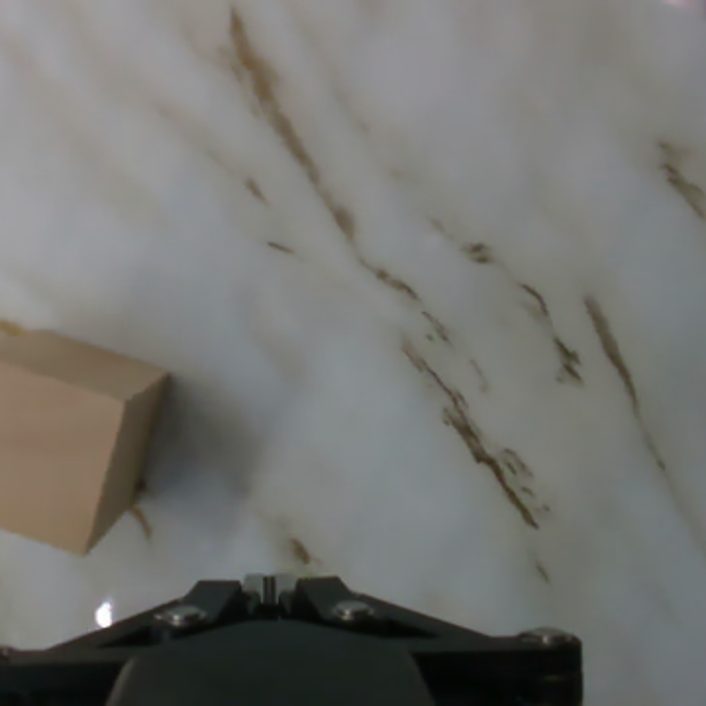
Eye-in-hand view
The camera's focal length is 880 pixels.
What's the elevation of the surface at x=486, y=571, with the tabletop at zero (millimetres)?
0 mm.
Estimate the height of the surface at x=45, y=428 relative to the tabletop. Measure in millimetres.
56 mm.
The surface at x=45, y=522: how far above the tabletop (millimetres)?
56 mm.
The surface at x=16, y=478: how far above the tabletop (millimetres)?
56 mm.
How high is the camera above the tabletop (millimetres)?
333 mm.
